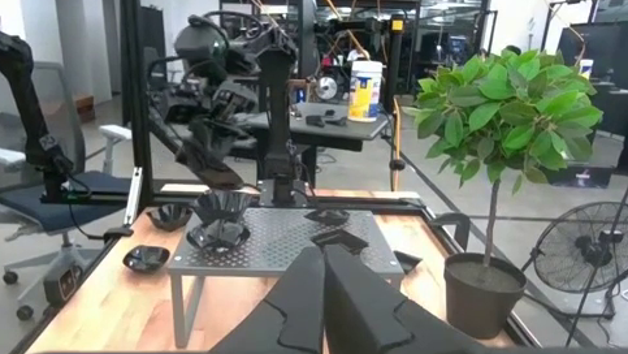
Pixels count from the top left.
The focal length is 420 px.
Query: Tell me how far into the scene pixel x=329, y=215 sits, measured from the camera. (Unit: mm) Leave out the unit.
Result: 714
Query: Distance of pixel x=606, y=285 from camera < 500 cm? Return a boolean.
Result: true
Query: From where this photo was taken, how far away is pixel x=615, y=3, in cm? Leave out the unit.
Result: 467.5
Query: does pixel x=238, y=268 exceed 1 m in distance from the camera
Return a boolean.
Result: false
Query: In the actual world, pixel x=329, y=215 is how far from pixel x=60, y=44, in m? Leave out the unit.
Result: 6.422
